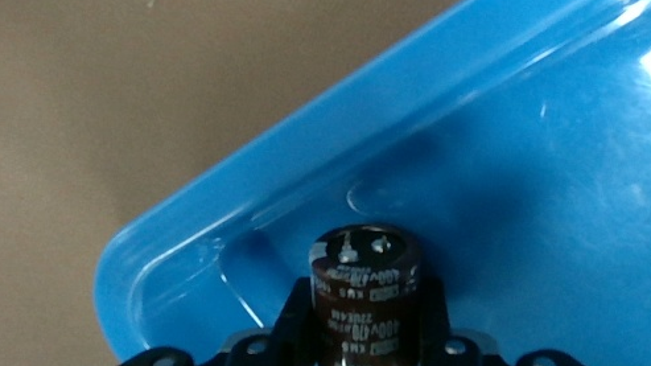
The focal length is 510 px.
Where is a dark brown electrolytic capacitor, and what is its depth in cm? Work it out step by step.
Pixel: (366, 340)
Edge pixels: (320, 323), (419, 323)
Apparent size = 419 − 320 = 99 px
Actual size ≈ 2.6 cm
Distance from the camera = focal length × actual size / apparent size = 510 × 2.6 / 99 = 13.4 cm
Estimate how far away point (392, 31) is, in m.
0.134
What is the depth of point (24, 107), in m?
0.164
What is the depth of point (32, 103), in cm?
16.3
